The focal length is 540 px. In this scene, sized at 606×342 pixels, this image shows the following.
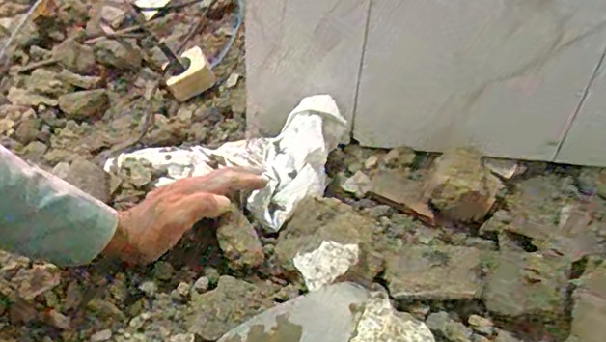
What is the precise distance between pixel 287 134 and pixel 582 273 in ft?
1.087

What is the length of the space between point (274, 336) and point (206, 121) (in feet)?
1.340

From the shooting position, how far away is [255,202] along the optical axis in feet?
1.989

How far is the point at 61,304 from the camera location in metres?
0.504

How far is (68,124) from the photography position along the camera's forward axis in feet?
2.464

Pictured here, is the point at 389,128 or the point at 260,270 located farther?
the point at 389,128

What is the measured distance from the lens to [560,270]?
0.568 meters

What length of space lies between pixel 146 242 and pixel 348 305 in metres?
0.198

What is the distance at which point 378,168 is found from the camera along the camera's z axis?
73.0cm

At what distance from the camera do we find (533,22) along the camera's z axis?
27.10 inches

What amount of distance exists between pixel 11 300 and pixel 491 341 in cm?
47.7

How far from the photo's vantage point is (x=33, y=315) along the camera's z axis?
1.625 ft

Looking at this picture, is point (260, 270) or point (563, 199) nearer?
point (260, 270)

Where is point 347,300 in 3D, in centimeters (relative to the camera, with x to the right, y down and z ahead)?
(3.6, 11.1, 46.9)

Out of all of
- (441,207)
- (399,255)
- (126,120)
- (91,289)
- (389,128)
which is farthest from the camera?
(389,128)

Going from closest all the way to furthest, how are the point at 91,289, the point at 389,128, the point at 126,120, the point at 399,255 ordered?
the point at 91,289 → the point at 399,255 → the point at 126,120 → the point at 389,128

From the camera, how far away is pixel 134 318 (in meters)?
0.512

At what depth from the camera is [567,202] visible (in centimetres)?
73.0

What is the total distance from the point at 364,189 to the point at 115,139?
34.9cm

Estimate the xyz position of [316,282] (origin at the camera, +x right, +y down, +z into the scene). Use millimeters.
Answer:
(11, 109, 534)

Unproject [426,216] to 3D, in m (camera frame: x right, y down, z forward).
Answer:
(0.143, 0.056, 0.679)

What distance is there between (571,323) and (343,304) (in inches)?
9.12

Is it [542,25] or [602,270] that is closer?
[602,270]
